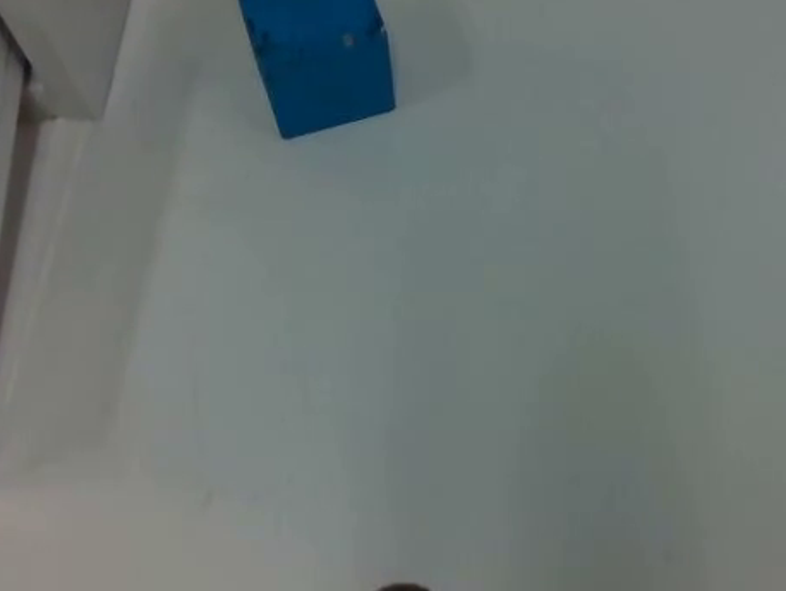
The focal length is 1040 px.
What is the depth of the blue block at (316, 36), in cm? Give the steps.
Real span ≈ 4.8 cm
Endpoints: (255, 54), (381, 19)
Span in pixels = √((381 - 255)² + (54 - 19)²) = 131 px
Distance = focal length · real span / span in pixels = 1040 · 4.8 / 131 = 38.1 cm
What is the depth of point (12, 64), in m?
0.391
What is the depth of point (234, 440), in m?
0.377
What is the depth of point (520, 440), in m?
0.377
